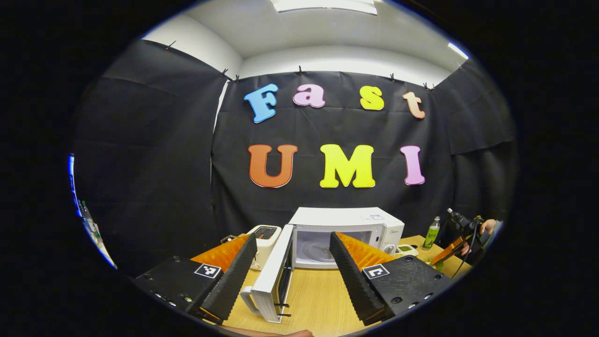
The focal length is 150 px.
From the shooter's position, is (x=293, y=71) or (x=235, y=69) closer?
(x=293, y=71)

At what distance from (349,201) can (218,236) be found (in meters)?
0.912

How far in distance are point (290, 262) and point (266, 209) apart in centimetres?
47.8

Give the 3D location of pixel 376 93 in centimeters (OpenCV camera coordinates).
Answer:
(57.2, -63.4, 84.5)

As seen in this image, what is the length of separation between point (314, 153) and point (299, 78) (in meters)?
0.667

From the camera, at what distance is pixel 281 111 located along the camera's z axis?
910 mm

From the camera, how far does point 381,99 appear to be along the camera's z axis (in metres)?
0.840

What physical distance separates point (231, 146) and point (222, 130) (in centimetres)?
15.7

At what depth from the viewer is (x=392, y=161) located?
2.558ft

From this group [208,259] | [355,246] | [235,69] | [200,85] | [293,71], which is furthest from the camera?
[235,69]

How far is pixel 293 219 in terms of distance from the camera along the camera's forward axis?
0.467 m

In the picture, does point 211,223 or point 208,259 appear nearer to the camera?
point 208,259

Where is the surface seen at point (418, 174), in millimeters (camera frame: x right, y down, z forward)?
(758, 30, 725)

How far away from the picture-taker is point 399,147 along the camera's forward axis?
0.780 metres

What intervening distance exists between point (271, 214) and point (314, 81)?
3.489 feet

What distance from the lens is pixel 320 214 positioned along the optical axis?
0.530 meters

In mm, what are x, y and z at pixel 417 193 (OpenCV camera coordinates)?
(755, 165, 715)

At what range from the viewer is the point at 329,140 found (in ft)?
2.859

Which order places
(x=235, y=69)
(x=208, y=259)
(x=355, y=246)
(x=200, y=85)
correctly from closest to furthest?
(x=208, y=259)
(x=355, y=246)
(x=200, y=85)
(x=235, y=69)

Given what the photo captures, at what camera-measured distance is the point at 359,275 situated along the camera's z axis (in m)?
0.061

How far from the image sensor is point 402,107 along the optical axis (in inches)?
31.20

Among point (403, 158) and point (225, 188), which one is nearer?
point (403, 158)

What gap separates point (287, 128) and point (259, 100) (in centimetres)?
32.7
